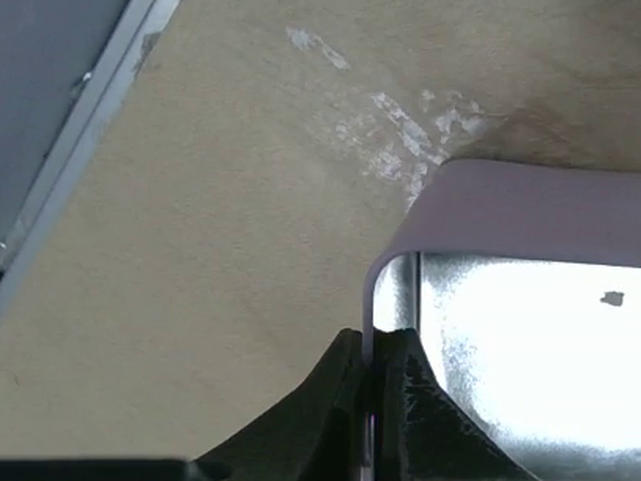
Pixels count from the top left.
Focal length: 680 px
[request] Distance from camera to the surface at (144, 317): does it exceed 4.6 in? (Y/N)
[reply] Y
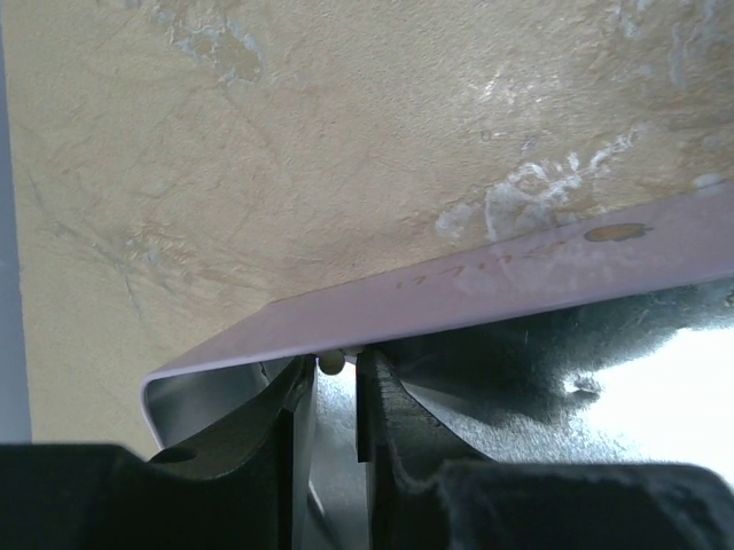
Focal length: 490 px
[request] Distance from camera to the surface at (196, 47): does it exceed 3 in? (Y/N)
[reply] Y
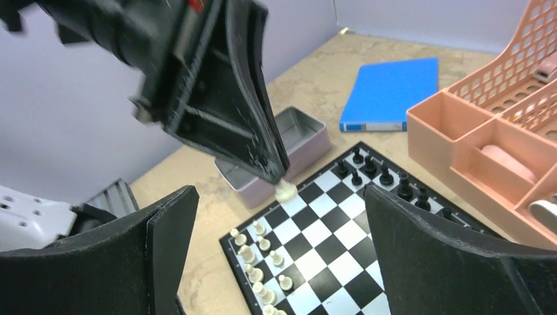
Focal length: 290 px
[request] Distance from camera to the surface at (395, 235): does it exceed 2 in? (Y/N)
[reply] Y
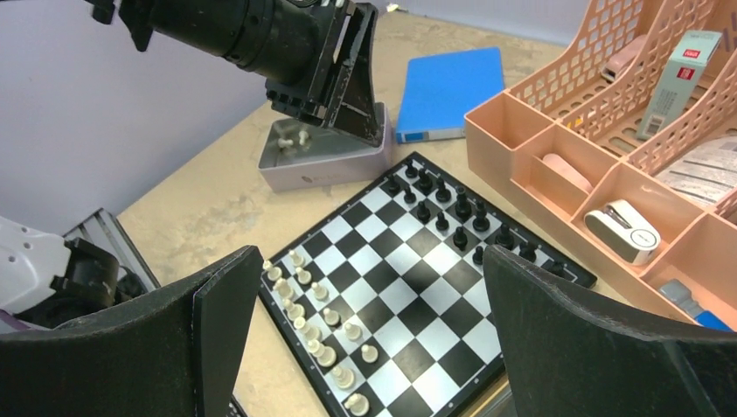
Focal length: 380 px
[request] Distance from camera to the surface at (161, 48): does it exceed 10 in? (Y/N)
[reply] Y
